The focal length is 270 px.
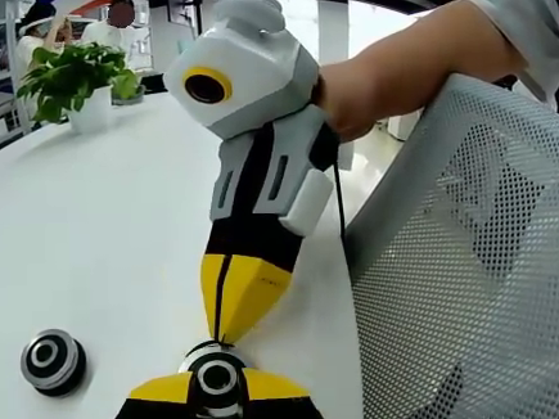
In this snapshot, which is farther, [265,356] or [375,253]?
[375,253]

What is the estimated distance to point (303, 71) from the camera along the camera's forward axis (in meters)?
0.13

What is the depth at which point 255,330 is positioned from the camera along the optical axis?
0.16m

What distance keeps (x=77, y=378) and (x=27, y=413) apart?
1.87 inches

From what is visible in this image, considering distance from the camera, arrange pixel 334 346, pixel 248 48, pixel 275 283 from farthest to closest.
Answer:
pixel 334 346 → pixel 275 283 → pixel 248 48

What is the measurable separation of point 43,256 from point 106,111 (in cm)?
63.3

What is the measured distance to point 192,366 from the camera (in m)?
0.11

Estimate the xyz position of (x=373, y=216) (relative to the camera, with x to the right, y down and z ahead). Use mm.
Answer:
(89, 4, 246)

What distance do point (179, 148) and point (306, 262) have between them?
0.34m

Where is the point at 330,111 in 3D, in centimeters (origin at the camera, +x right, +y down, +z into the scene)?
(3.6, -6.6, 17.2)

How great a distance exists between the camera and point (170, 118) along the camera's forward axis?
0.69m

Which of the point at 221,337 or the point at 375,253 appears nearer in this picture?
the point at 221,337

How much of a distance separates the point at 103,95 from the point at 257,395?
828 millimetres

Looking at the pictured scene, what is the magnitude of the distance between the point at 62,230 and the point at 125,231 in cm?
8.4

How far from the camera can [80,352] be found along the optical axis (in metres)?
0.11

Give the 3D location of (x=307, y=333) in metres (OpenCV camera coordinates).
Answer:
(0.020, 0.077, 0.159)

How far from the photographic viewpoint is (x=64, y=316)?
138mm

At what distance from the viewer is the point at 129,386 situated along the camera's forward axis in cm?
10.9

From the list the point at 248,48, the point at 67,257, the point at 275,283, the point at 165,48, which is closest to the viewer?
the point at 248,48

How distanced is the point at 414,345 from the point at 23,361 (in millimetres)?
250

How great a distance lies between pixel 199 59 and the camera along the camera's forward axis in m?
0.12

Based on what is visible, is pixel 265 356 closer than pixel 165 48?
Yes

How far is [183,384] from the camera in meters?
0.08
